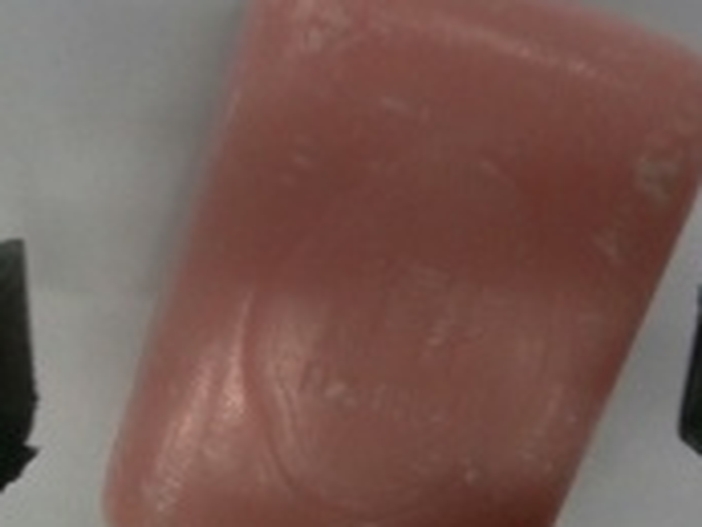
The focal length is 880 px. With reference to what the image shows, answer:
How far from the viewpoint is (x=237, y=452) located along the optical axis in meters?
0.099

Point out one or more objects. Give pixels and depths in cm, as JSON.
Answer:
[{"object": "pink soap", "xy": [415, 293], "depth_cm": 9.5}]

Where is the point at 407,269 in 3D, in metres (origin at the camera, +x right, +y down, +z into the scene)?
(0.006, 0.001, 0.095)

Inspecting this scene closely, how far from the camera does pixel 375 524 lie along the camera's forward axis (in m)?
0.102

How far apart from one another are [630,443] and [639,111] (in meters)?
0.061

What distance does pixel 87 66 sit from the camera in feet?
0.375

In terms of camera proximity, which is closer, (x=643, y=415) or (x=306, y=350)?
(x=306, y=350)

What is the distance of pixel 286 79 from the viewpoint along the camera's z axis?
90 millimetres

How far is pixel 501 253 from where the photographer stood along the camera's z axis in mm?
95

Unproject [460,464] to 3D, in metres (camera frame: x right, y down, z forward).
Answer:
(0.012, 0.023, 0.101)

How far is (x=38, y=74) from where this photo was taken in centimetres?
11.4

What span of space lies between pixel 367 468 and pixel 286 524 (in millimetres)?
12

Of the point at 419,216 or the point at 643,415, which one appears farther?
the point at 643,415

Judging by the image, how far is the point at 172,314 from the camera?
0.324 ft

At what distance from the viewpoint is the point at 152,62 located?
4.54 inches

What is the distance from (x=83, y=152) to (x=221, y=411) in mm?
43

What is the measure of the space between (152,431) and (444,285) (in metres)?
0.037

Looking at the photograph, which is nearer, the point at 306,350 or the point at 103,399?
the point at 306,350
